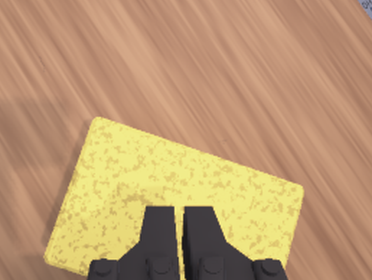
Along the tool's pointing axis, how far past the tip is the sponge seen at <165, 176>? -> approx. 4.8cm
